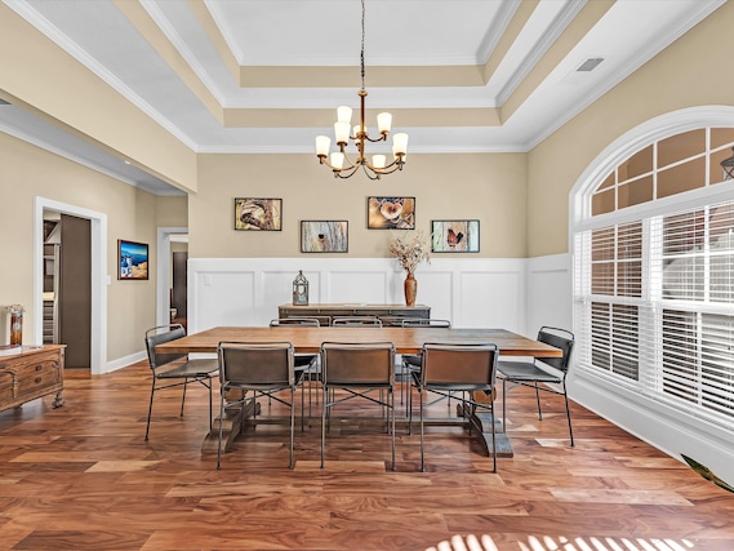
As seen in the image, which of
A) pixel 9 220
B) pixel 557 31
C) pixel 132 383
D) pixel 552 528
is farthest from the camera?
pixel 132 383

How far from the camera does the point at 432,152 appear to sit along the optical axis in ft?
17.6

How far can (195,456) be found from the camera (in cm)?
284

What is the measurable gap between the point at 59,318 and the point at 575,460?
626cm

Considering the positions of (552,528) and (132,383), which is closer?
(552,528)

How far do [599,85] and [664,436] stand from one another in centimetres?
289

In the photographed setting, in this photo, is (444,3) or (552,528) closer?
(552,528)

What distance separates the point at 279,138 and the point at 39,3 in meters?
2.73

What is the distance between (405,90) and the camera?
4.50 m

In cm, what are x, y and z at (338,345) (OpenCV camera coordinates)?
(-18, 43, 257)

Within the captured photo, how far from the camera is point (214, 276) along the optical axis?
5.44 meters

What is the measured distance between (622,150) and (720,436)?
2214 millimetres

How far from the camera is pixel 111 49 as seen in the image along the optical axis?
122 inches

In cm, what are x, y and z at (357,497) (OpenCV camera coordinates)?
(-5, 124, 231)

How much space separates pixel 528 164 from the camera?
531 centimetres

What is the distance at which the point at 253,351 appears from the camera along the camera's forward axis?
260 cm

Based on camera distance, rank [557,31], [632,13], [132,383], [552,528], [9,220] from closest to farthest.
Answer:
[552,528], [632,13], [557,31], [9,220], [132,383]

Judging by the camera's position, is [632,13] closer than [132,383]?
Yes

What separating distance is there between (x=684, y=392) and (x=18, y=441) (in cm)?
479

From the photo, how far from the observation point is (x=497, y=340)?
9.96 ft

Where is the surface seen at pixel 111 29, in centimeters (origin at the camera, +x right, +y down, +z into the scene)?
(-176, -170, 285)

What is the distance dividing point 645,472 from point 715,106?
2277 millimetres

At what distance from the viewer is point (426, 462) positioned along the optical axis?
8.95ft
